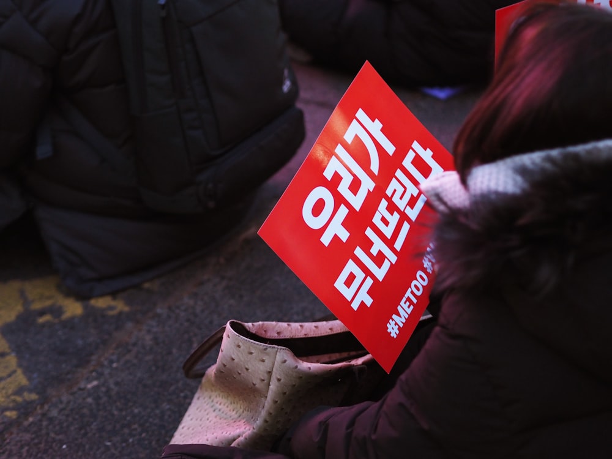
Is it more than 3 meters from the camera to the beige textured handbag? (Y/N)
N.
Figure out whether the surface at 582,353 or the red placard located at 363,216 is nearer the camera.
The surface at 582,353.
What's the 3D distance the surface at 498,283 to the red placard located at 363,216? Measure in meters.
0.32 meters.
